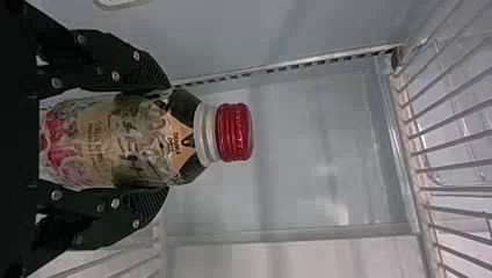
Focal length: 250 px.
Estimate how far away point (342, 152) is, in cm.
29.0
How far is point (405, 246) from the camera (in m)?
0.244
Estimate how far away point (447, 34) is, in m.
0.188
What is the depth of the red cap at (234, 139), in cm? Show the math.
True span ≈ 3.2 cm
Opposite edges: (234, 104), (234, 160)
Span in pixels = 160 − 104 = 56 px
Distance from the camera = focal length × true span ÷ span in pixels = 250 × 3.2 ÷ 56 = 14.3 cm
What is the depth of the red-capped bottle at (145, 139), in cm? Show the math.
True span ≈ 5.5 cm
Opposite edges: (144, 96), (147, 185)
Span in pixels = √((147 − 144)² + (185 − 96)²) = 89 px
Distance from the camera = focal length × true span ÷ span in pixels = 250 × 5.5 ÷ 89 = 15.4 cm
